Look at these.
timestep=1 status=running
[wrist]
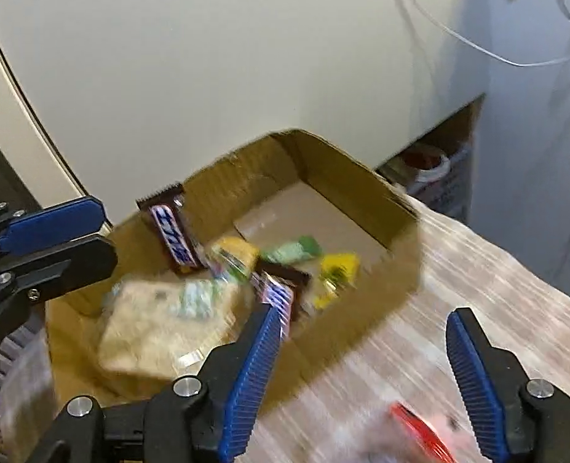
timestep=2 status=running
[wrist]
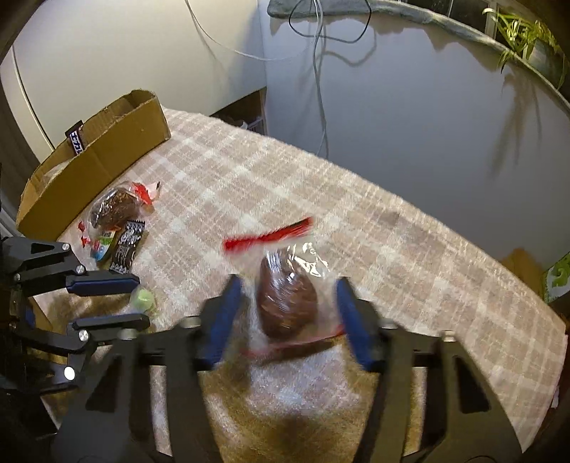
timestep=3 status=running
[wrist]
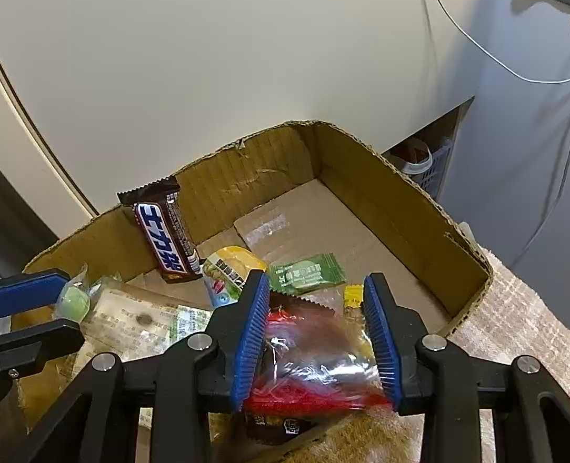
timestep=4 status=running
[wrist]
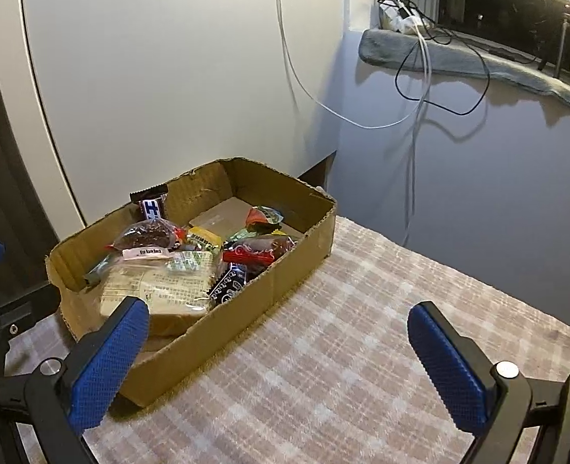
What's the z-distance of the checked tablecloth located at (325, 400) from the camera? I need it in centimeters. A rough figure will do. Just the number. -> 22
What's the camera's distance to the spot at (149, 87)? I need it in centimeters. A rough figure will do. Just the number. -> 33
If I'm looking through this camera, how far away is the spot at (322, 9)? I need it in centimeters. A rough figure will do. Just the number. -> 51
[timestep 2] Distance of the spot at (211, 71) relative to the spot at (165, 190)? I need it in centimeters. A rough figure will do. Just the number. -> 46
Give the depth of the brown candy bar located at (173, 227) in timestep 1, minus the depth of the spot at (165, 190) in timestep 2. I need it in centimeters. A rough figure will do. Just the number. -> 10
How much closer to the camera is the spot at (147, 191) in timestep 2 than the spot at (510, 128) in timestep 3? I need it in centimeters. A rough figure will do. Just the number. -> 29
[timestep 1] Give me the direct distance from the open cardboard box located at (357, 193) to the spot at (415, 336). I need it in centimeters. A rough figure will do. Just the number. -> 11
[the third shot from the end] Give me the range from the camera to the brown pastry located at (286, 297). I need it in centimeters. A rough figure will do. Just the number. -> 10
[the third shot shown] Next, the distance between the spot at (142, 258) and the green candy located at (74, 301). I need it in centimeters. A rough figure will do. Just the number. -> 10
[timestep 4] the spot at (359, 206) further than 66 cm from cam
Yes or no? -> yes
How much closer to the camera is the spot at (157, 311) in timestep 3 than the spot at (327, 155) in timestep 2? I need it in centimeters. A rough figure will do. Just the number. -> 52
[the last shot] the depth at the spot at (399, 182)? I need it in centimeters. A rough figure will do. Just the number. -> 73
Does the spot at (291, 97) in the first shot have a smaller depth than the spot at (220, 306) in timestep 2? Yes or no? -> no
